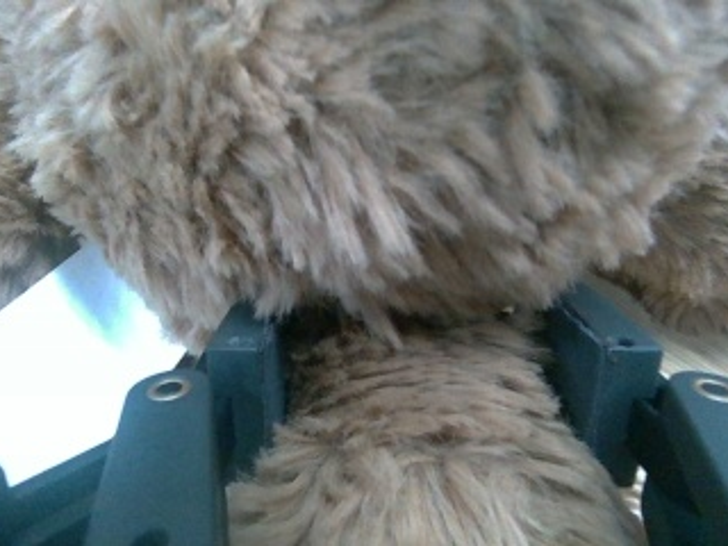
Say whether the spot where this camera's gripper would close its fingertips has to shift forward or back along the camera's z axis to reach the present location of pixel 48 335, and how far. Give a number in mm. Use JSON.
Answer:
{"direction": "forward", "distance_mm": 32}

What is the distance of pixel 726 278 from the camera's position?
0.348ft

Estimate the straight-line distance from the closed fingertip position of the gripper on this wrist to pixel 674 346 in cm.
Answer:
6.9

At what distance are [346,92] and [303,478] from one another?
56mm

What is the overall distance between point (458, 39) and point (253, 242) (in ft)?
0.137

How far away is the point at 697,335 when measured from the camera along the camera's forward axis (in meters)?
0.125

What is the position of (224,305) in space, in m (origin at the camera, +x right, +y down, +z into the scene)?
(-0.024, 0.006, 0.085)

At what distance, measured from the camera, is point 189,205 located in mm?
78

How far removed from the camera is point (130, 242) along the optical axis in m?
0.083

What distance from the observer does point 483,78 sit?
0.067 m

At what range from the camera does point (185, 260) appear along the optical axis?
82 millimetres

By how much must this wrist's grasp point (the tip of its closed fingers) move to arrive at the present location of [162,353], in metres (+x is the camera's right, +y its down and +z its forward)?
(-0.060, 0.014, 0.011)

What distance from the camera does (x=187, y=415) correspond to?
6.4cm

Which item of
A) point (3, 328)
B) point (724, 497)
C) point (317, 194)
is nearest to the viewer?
point (724, 497)

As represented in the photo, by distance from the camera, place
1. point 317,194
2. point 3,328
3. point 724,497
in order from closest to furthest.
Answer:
point 724,497, point 317,194, point 3,328

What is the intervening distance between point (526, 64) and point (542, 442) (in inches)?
2.12

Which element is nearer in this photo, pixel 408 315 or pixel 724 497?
pixel 724 497

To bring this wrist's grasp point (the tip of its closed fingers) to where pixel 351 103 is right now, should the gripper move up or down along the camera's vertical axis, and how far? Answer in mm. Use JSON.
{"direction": "up", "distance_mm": 30}

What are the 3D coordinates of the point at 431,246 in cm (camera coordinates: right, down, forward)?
(1.0, -0.4, 7.7)

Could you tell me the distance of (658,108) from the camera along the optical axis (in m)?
0.067

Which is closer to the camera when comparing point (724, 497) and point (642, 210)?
point (724, 497)

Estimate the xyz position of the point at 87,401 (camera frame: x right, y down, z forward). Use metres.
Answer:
(-0.067, 0.031, 0.119)

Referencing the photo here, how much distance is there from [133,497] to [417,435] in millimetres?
39

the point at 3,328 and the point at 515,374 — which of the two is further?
the point at 3,328

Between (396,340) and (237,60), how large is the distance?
0.164 ft

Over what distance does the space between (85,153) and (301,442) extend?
5.8 cm

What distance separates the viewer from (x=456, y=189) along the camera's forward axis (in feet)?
0.235
